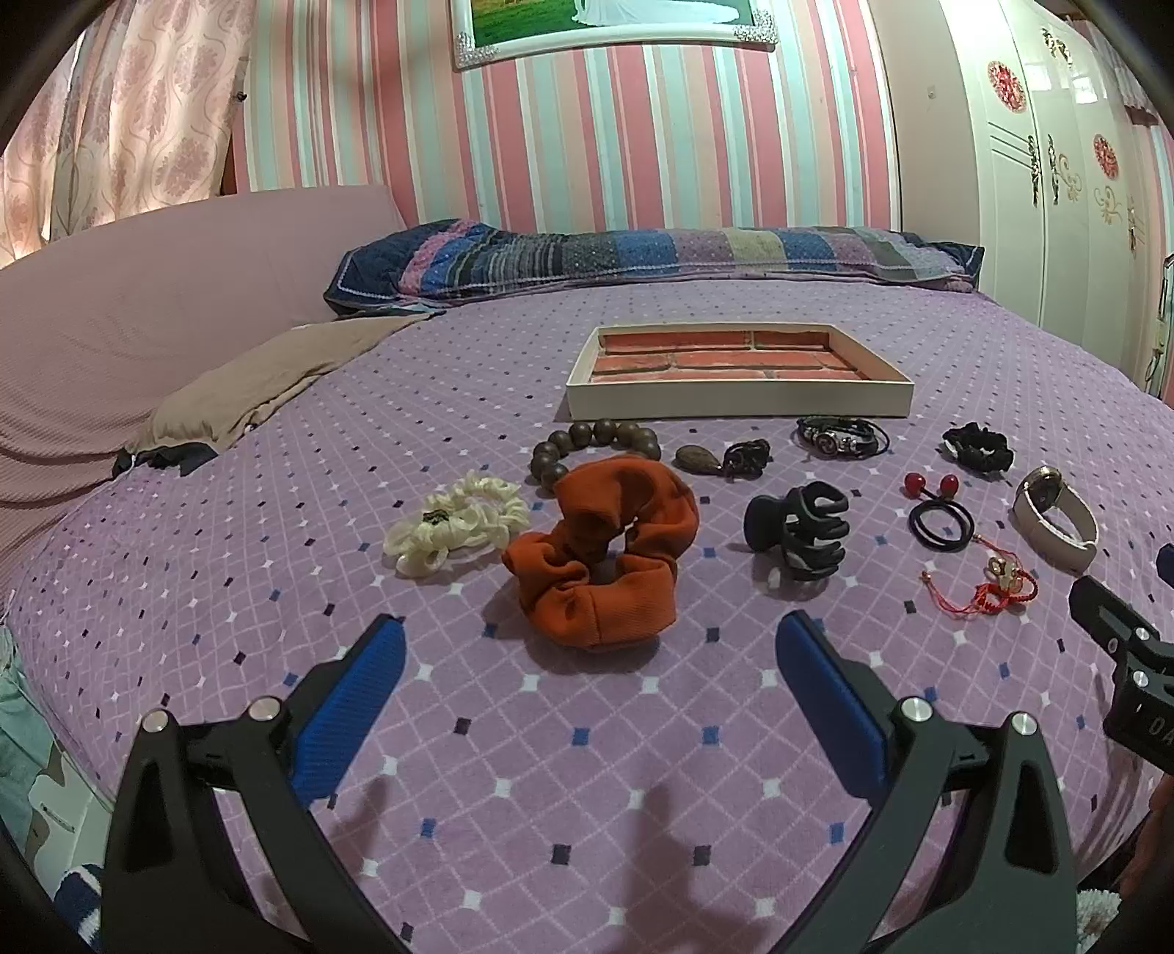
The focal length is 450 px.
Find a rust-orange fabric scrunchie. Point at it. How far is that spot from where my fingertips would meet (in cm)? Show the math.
Where the fingertips would meet: at (586, 599), depth: about 13.1 cm
Rust-orange fabric scrunchie: at (602, 546), depth: about 21.2 cm
Forward = object depth - fingertip depth = 21.2 - 13.1 = 8.1 cm
Right of the fingertips: about 0.7 cm
Down from the fingertips: about -0.4 cm
Distance = sqrt(forward^2 + right^2 + down^2) = sqrt(8.1^2 + 0.7^2 + (-0.4)^2) = 8.1 cm
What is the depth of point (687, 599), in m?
0.214
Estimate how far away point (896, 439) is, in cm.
31.6
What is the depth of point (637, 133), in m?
1.435
